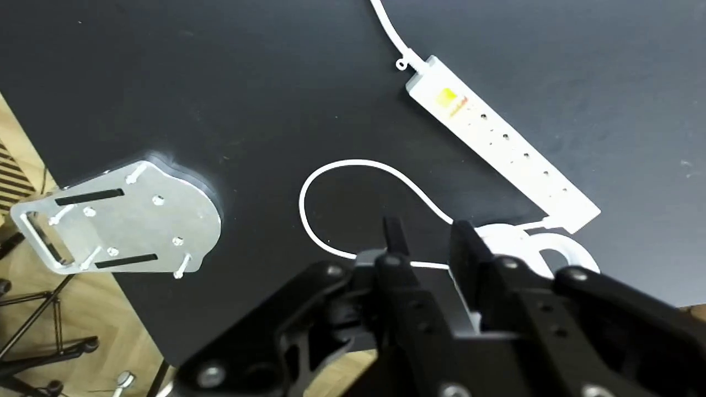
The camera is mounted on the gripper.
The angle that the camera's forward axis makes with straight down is 30°.
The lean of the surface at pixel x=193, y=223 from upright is 89°.
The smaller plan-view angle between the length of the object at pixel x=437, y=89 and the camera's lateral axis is 41°.
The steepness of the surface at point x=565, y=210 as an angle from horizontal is 3°.
